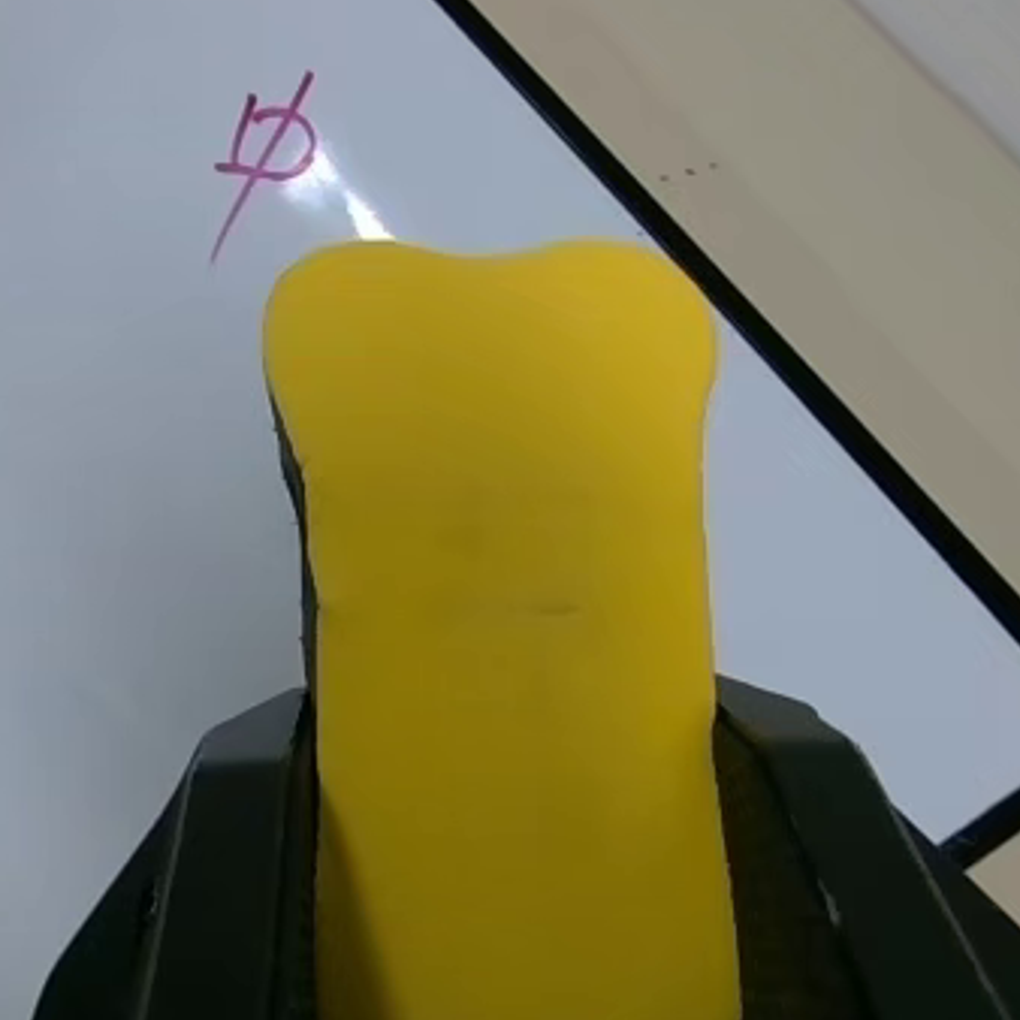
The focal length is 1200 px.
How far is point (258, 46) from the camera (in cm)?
22.3
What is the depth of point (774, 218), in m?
0.215
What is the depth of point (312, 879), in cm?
8.3
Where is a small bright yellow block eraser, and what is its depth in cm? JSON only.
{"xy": [493, 417], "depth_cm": 9.2}
